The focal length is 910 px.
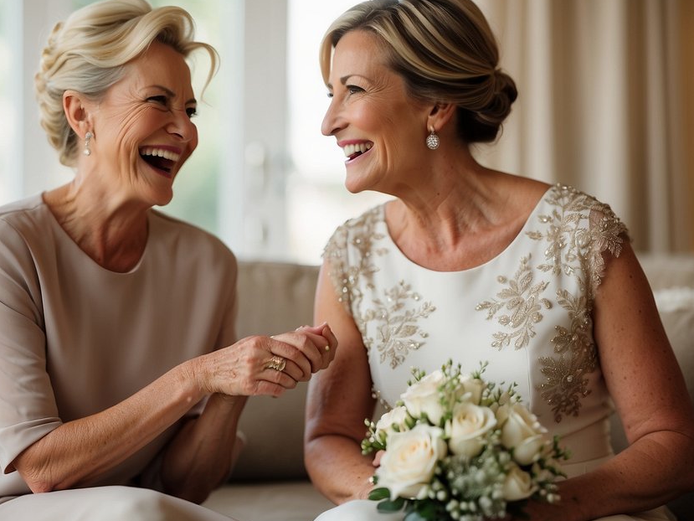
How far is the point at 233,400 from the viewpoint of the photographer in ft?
6.42

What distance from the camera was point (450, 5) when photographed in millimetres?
1962

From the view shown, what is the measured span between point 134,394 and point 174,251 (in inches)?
17.3

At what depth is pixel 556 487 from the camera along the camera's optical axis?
1508mm

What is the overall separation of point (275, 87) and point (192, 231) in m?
2.55

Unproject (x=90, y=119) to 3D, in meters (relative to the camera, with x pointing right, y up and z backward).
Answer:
(-0.57, 0.31, -1.98)

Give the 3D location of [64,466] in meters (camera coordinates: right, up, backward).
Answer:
(-0.53, -0.39, -1.67)

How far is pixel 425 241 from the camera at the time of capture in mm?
2060

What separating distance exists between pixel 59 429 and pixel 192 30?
0.95 m

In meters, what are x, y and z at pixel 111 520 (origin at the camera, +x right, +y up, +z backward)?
(-0.40, -0.44, -1.52)

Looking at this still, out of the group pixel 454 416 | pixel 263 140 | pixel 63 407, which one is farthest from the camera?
pixel 263 140

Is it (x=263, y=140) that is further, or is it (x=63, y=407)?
(x=263, y=140)

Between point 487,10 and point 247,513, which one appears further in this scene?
point 487,10

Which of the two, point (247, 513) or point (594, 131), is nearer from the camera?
point (247, 513)

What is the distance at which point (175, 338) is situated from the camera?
203cm

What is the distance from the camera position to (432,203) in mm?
2031

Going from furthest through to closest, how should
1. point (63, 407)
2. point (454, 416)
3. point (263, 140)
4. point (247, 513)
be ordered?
point (263, 140) → point (247, 513) → point (63, 407) → point (454, 416)

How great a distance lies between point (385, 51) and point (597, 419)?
907 millimetres

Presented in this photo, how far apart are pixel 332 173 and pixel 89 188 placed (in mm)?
2811

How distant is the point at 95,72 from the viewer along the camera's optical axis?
1.95 meters

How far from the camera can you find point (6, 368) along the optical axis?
1.70m

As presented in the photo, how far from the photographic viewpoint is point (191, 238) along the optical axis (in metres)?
2.15

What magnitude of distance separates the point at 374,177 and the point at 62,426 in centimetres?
82
